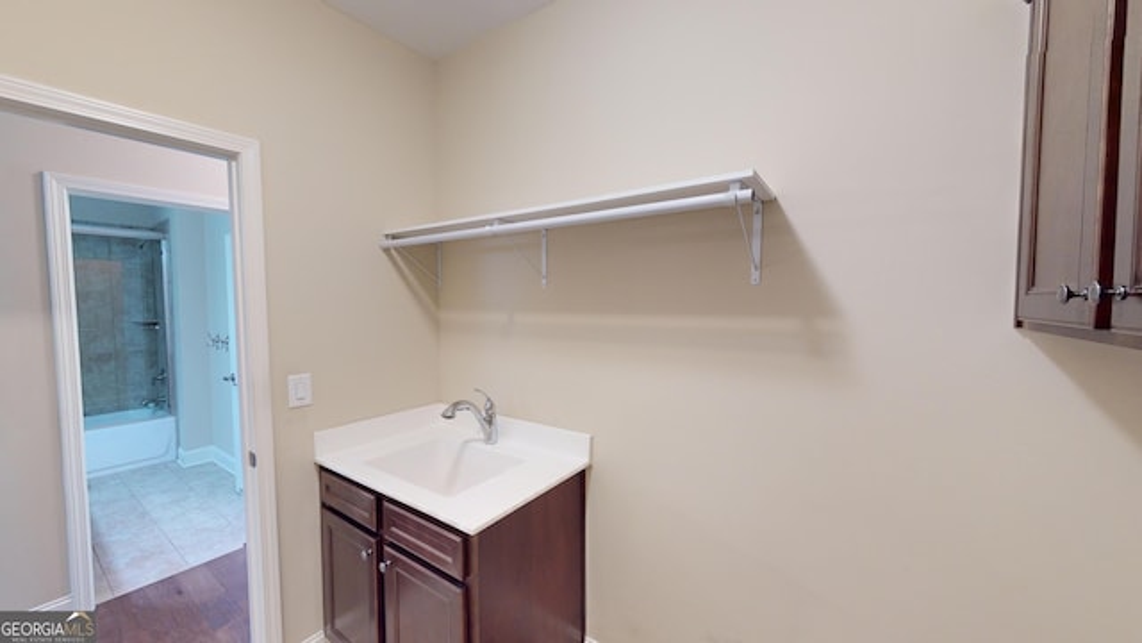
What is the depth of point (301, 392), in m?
1.74
